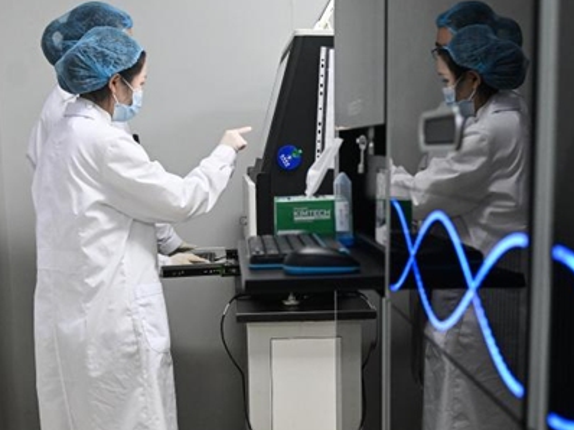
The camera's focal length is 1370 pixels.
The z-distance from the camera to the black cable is 375 centimetres.
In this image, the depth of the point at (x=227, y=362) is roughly 496 centimetres.
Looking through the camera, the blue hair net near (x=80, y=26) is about 415 centimetres away.
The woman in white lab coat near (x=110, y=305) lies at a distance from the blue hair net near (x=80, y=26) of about 94 centimetres.
